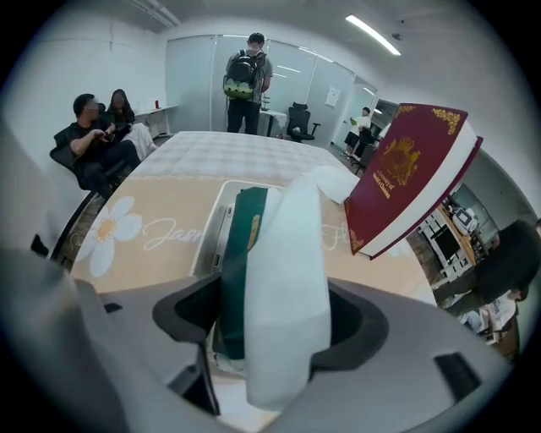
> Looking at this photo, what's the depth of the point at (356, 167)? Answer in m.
3.077 m
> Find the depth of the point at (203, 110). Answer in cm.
229.2 cm
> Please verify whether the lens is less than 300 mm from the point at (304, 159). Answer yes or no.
No
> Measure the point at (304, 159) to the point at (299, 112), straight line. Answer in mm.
2867 mm
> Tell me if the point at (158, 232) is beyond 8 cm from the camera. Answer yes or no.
Yes
